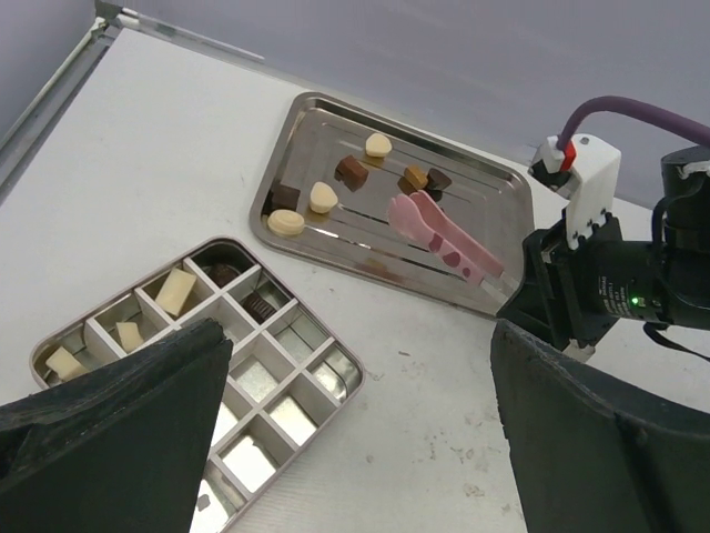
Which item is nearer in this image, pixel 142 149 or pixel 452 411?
pixel 452 411

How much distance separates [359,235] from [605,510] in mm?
477

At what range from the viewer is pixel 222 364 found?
14.3cm

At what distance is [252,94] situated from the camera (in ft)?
2.016

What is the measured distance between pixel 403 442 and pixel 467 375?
0.341 ft

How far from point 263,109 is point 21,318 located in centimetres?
35.5

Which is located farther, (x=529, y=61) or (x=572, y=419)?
(x=529, y=61)

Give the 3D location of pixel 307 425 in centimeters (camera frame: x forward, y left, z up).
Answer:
(40.5, 4.0, -13.4)

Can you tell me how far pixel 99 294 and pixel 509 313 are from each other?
358mm

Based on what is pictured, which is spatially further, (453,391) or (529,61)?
(529,61)

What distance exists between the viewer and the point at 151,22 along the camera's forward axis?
0.633m

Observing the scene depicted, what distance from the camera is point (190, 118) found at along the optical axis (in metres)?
0.560

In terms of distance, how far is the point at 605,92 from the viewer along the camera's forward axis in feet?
2.141

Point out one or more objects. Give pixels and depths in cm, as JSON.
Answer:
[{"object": "gridded box", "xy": [347, 372], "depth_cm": 42.6}, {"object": "steel tray", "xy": [293, 111], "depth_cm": 61.2}]

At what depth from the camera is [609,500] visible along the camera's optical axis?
0.072 meters

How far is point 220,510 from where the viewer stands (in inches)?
13.52

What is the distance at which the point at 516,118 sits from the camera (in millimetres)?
703

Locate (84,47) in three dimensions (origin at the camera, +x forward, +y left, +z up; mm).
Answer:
(603, 334, 271)
